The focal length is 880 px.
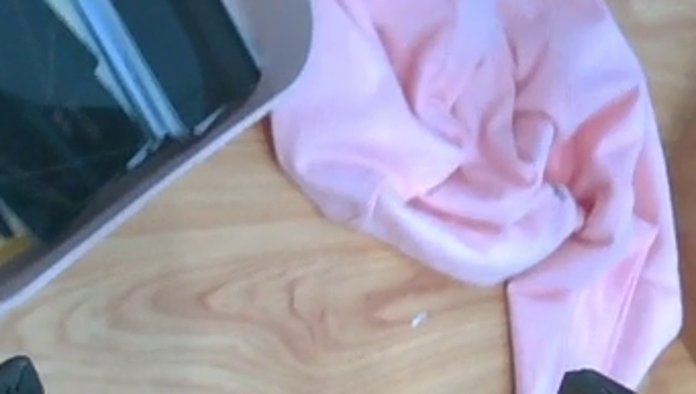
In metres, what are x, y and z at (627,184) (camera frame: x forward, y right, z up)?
(0.407, 0.126, 0.005)

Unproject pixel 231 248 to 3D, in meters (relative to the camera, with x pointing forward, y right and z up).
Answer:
(0.333, -0.045, -0.020)

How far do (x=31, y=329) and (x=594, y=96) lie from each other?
0.26 meters

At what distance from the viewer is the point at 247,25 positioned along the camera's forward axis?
13.25 inches

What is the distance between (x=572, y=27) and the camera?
41.0 centimetres

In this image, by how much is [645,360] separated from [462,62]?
0.19 meters

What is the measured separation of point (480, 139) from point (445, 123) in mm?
23

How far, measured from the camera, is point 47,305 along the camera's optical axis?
28.2 cm

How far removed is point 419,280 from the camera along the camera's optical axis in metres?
0.40

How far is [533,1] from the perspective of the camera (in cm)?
42.0

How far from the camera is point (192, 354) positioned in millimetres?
315

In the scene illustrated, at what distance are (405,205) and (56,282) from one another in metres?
0.14

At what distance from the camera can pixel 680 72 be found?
1.892ft

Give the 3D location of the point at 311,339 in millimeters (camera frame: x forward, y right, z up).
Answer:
(351, -15, -58)

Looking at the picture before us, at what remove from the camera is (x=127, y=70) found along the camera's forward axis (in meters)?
0.29

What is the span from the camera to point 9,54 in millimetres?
262
